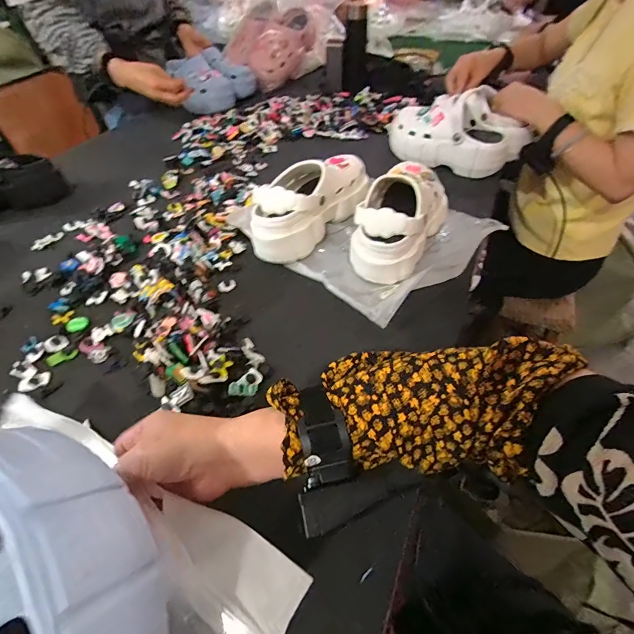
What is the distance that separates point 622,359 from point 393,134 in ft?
4.29

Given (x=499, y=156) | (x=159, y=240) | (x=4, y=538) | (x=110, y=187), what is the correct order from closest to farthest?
1. (x=4, y=538)
2. (x=159, y=240)
3. (x=499, y=156)
4. (x=110, y=187)

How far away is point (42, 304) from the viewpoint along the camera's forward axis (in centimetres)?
53.0

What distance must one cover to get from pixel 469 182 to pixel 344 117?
386 millimetres

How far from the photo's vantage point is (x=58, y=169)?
73.4 centimetres

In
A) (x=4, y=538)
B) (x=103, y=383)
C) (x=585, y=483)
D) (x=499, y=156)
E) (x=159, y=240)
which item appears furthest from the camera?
(x=499, y=156)

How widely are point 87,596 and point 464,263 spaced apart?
53.7 cm

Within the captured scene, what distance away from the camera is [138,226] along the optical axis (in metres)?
0.65

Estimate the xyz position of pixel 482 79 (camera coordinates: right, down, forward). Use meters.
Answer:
(0.384, -0.551, 0.851)

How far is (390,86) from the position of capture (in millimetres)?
1133

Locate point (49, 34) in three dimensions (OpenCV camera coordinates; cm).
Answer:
(-59.3, -62.6, 81.4)

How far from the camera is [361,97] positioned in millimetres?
1108

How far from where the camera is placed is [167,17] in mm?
1079

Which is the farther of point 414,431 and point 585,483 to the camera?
point 414,431

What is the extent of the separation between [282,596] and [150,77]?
96.3 centimetres

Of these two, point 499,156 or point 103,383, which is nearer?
point 103,383

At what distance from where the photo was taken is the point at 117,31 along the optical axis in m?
1.01

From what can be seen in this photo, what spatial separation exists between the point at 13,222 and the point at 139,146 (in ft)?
1.11

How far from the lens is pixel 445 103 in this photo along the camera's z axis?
775 mm

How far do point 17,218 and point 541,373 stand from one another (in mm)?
887

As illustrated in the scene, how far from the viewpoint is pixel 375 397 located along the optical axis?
279mm

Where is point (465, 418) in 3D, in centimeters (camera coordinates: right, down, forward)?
(10.7, 7.4, 26.6)

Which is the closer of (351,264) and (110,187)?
(351,264)
